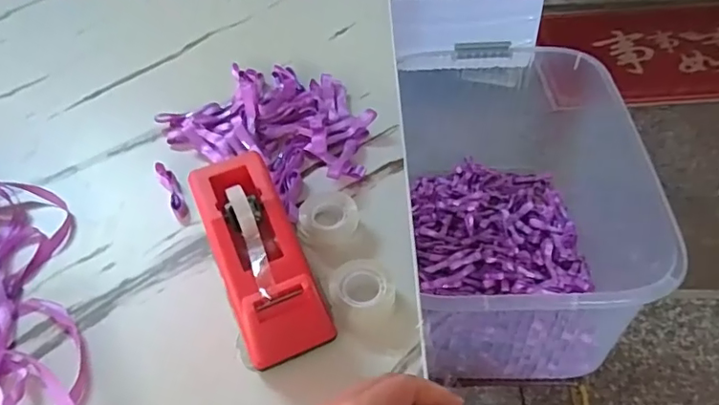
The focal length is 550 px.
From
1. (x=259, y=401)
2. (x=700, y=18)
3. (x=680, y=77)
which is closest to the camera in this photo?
(x=259, y=401)

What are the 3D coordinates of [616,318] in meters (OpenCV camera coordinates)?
(0.347, 0.157, 0.737)

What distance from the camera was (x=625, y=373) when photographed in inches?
44.31

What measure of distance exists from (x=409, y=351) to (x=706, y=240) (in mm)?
1250

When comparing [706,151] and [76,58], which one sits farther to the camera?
[706,151]

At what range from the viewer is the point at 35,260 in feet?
1.481

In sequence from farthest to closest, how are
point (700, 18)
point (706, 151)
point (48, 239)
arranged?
point (700, 18), point (706, 151), point (48, 239)

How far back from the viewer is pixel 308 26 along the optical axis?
0.689 m

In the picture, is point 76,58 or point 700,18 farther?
point 700,18

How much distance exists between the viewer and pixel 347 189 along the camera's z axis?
49.4 cm

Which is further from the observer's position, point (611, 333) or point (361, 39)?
point (611, 333)

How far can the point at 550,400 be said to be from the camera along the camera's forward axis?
1.085m

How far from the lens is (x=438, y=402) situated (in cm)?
31.2

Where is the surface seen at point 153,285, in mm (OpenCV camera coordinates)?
(-164, 66, 435)

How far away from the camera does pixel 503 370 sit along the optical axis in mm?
745

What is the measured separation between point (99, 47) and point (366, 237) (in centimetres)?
47.9

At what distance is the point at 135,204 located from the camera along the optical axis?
0.490m

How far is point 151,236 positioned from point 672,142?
1571mm

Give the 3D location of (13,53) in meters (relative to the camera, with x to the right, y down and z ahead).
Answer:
(-0.436, -0.187, 0.687)

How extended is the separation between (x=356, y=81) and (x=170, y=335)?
0.341 meters

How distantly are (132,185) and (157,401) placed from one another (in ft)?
0.711

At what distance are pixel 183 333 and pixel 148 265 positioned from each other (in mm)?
78

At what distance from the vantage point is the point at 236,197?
15.08 inches
